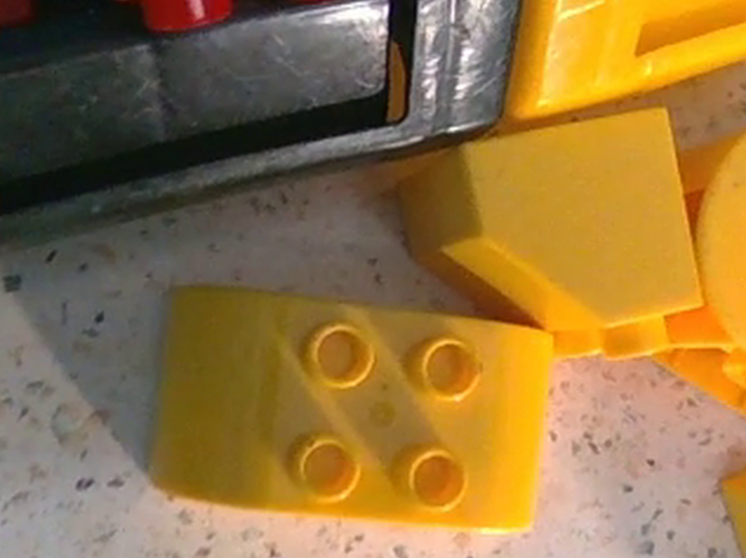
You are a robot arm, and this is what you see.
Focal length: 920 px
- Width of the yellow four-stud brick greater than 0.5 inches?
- Yes.
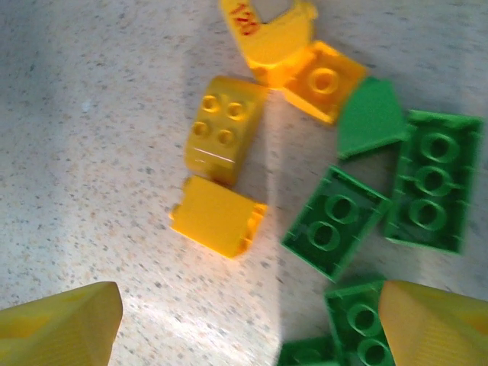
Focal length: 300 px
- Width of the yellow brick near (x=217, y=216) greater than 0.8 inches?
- Yes.
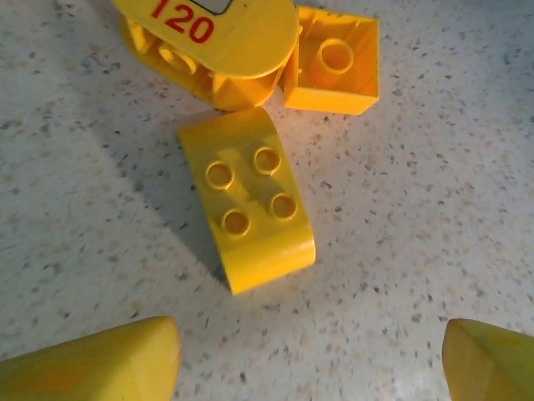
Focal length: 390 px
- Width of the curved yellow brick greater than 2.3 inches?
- No.
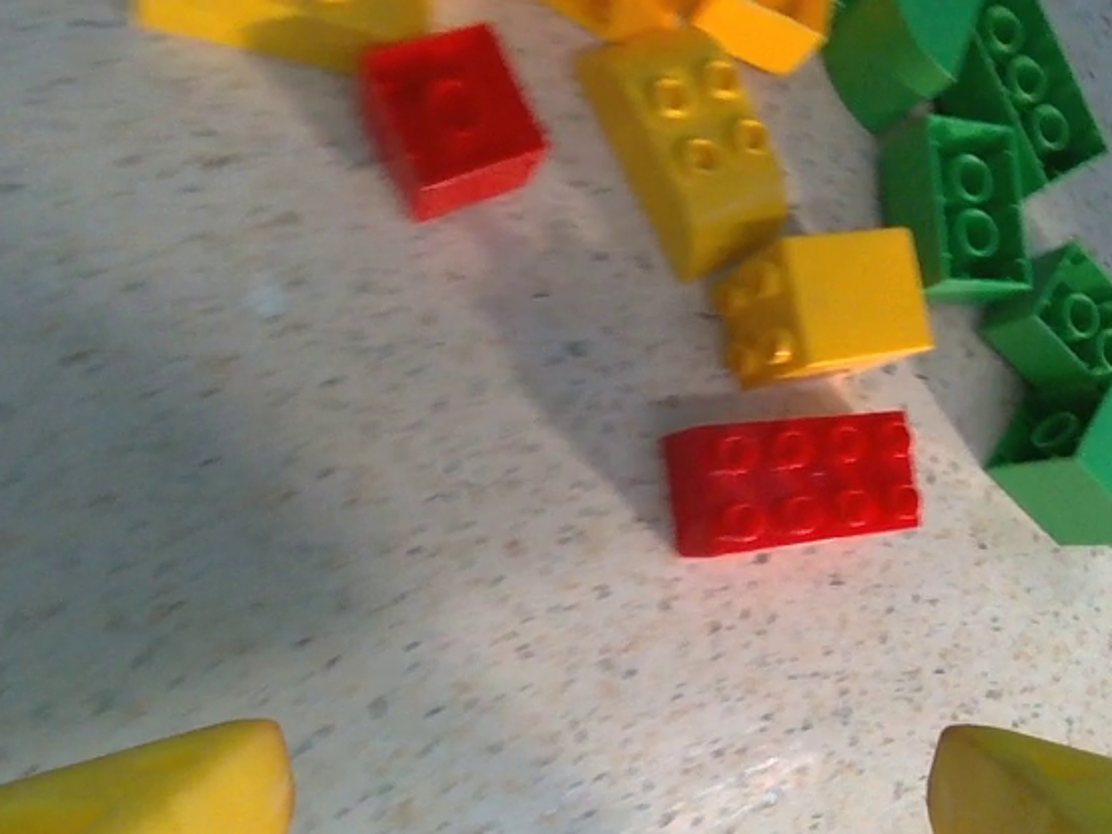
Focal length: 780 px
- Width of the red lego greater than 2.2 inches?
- No.
